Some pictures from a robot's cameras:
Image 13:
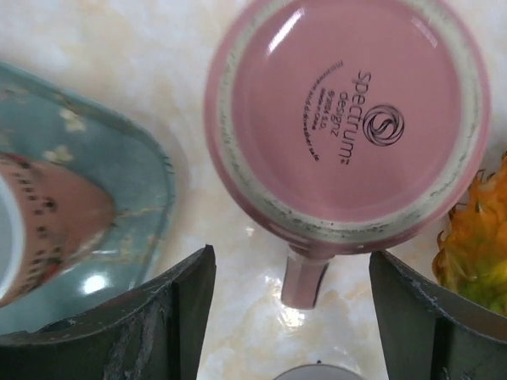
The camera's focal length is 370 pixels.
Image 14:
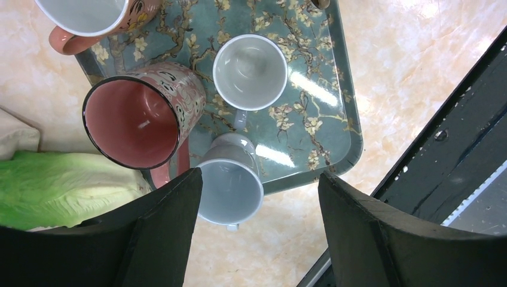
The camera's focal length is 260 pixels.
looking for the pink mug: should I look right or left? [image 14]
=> left
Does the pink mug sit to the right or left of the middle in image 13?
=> right
